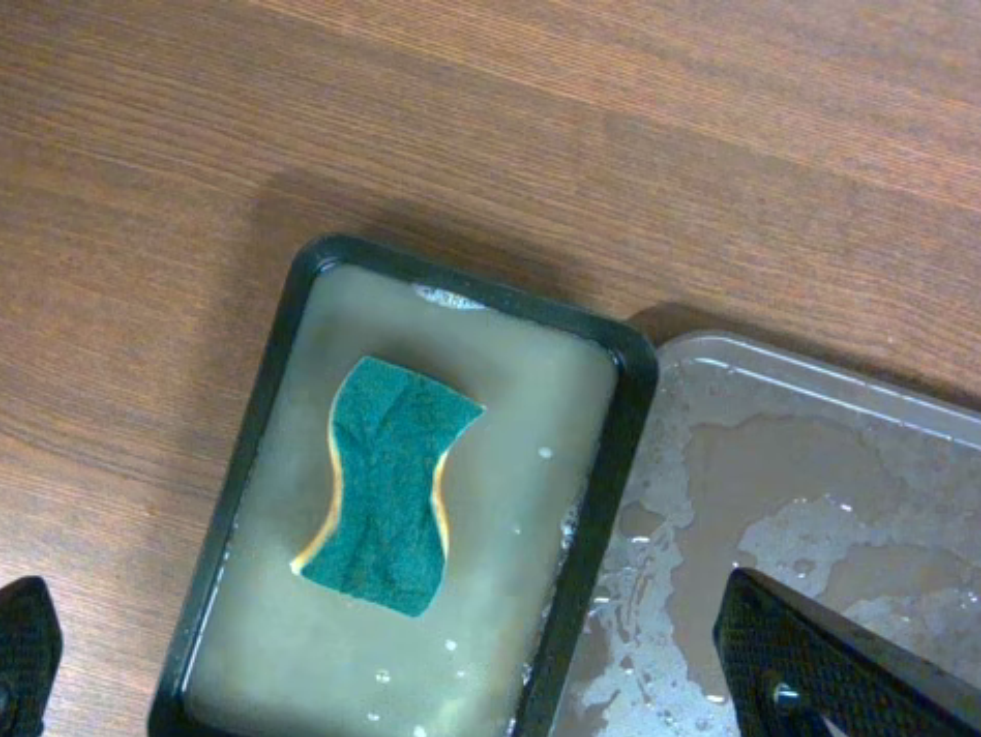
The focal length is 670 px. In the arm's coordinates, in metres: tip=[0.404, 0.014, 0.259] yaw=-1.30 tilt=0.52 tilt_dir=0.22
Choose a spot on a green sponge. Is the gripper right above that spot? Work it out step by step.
Green sponge: pixel (375, 555)
Going straight down, the gripper lands at: (375, 473)
Offset right in the image ≈ 0.000 m
Offset up in the image ≈ -0.041 m
Image right, in the arm's axes = (cos(yaw), sin(yaw)) = (cos(-1.30), sin(-1.30)) = (0.267, -0.964)
Image up, in the arm's axes = (-sin(yaw), cos(yaw)) = (0.964, 0.267)
Move = offset right * image right + offset up * image up = 0.000 * (0.267, -0.964) + (-0.041) * (0.964, 0.267) = (-0.040, -0.011) m
Goal = tip + move = (0.404, 0.014) + (-0.040, -0.011) = (0.364, 0.003) m
Length of the move = sqrt((-0.040)^2 + (-0.011)^2) = 0.041 m
Lined up (within 0.02 m)? 0.041 >= 0.02, so no
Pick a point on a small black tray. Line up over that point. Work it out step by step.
Small black tray: pixel (338, 249)
Going straight down, the gripper lands at: (375, 473)
Offset right in the image ≈ -0.021 m
Offset up in the image ≈ 0.116 m
Image right, in the arm's axes = (cos(yaw), sin(yaw)) = (cos(-1.30), sin(-1.30)) = (0.267, -0.964)
Image up, in the arm's axes = (-sin(yaw), cos(yaw)) = (0.964, 0.267)
Move = offset right * image right + offset up * image up = -0.021 * (0.267, -0.964) + 0.116 * (0.964, 0.267) = (0.106, 0.051) m
Goal = tip + move = (0.404, 0.014) + (0.106, 0.051) = (0.510, 0.065) m
Length of the move = sqrt(0.106^2 + 0.051^2) = 0.118 m
Lined up to begin with (within 0.02 m)? 0.118 >= 0.02, so no
